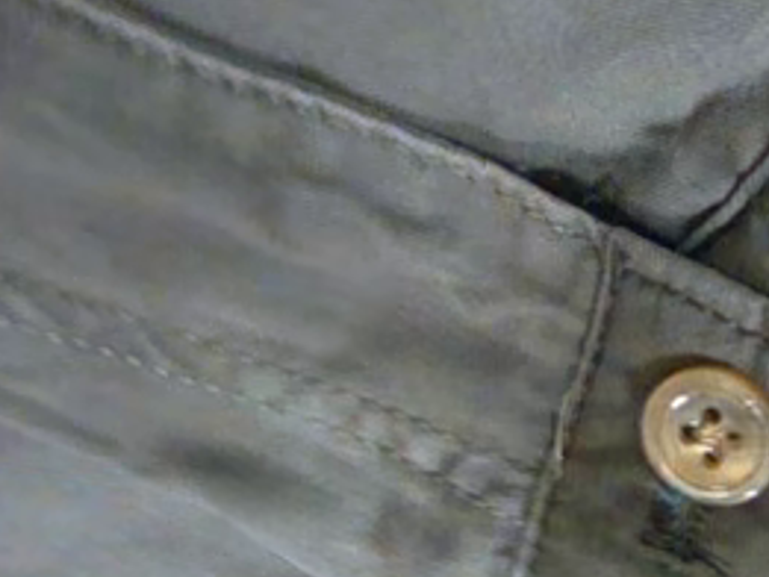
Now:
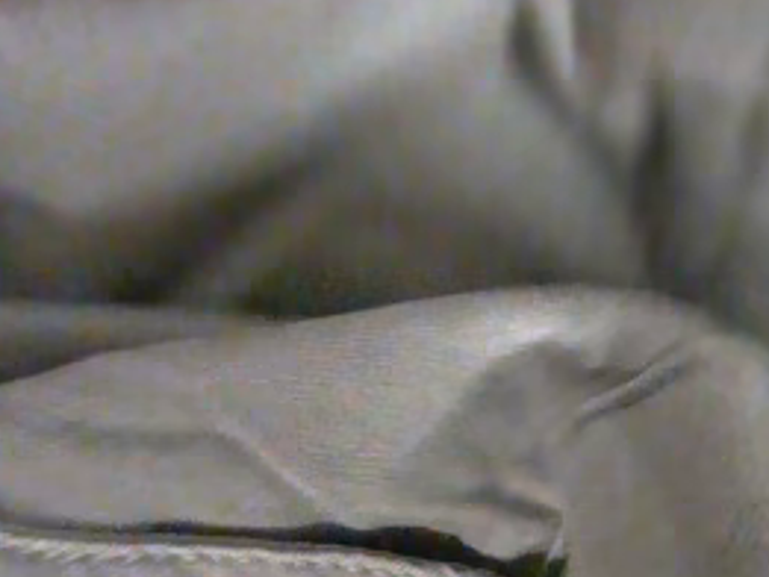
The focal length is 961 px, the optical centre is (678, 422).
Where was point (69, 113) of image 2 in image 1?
out of view
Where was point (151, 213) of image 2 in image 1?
out of view
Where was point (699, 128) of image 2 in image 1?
out of view
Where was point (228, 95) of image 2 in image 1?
out of view
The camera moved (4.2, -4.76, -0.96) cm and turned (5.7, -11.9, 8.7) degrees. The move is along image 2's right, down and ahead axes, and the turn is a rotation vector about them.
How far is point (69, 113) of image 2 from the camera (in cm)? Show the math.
Same point in image 1: out of view, so can't triangulate
Estimated depth ≈ 15.6 cm
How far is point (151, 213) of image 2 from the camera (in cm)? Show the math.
Same point in image 1: out of view, so can't triangulate
Estimated depth ≈ 16.0 cm
